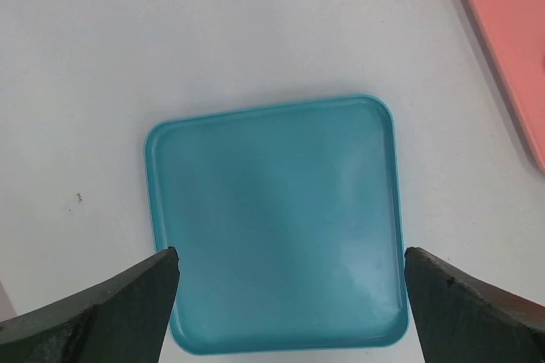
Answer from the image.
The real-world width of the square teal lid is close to 188 mm.
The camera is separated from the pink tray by 254 mm.
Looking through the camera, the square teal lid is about 294 mm away.
